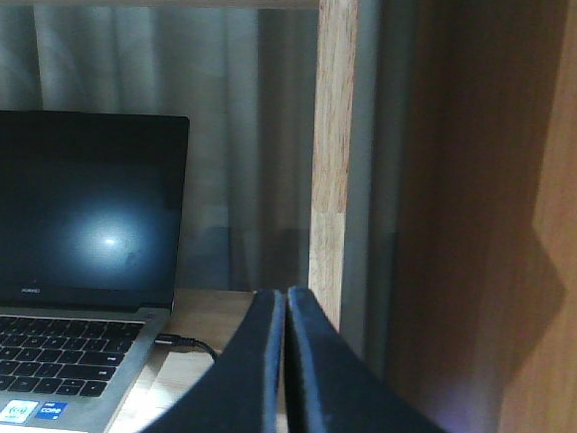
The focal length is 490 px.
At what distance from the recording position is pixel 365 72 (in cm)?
63.7

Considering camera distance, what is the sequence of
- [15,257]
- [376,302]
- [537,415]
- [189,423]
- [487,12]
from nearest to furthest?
1. [189,423]
2. [537,415]
3. [487,12]
4. [15,257]
5. [376,302]

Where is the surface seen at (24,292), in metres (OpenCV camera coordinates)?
(-0.285, 0.081, 0.537)

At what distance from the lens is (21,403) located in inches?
15.22

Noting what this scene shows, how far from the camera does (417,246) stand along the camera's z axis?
683mm

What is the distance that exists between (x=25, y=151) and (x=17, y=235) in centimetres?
9.7

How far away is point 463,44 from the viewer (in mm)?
521

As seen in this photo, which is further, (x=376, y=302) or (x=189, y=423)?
(x=376, y=302)

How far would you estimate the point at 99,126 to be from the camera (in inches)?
22.58

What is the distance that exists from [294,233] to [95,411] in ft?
1.204

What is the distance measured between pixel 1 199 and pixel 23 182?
1.17 inches

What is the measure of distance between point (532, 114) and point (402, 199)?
29.8 centimetres

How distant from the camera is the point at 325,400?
0.074 m

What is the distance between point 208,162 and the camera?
64.2 centimetres

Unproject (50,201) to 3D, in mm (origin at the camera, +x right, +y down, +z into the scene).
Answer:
(-266, -17, 553)

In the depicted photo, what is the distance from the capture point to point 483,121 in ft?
1.538

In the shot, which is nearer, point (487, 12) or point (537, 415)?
point (537, 415)

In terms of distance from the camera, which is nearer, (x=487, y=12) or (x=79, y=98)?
(x=487, y=12)

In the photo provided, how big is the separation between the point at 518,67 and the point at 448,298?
25.4 cm

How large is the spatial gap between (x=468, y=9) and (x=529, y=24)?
12.8 cm

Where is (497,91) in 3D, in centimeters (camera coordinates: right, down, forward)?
(18.4, -11.1, 43.8)

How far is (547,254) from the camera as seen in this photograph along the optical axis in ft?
1.213

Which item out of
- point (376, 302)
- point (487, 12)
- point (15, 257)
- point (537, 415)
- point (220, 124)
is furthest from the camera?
point (376, 302)
